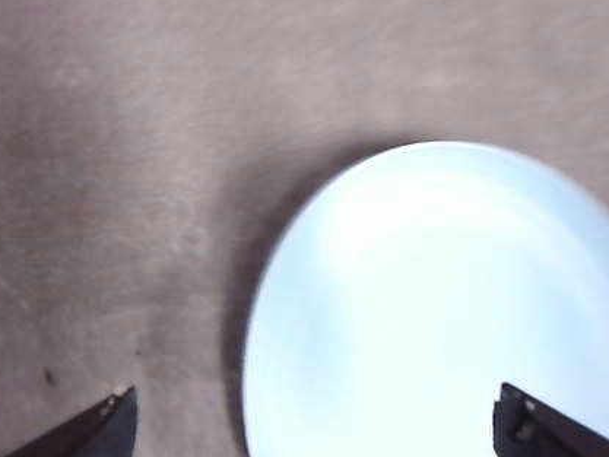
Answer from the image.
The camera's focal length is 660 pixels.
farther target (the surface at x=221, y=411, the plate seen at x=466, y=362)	plate seen at x=466, y=362
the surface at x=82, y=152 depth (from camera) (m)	0.241
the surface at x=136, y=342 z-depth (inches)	8.9
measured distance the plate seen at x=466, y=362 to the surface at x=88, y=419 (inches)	7.3
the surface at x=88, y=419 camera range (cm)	11.2
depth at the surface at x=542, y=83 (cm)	33.7
